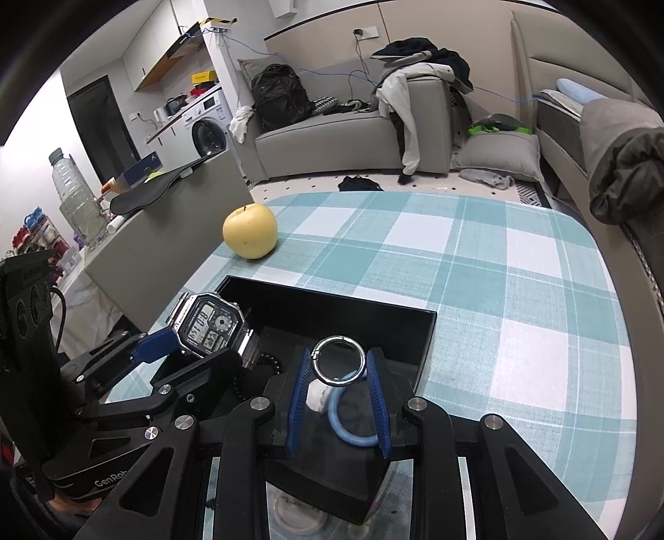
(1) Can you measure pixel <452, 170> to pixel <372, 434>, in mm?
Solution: 1350 mm
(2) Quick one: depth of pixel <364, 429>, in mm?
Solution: 164 mm
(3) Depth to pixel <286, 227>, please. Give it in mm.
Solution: 392 mm
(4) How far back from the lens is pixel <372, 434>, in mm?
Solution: 159 mm
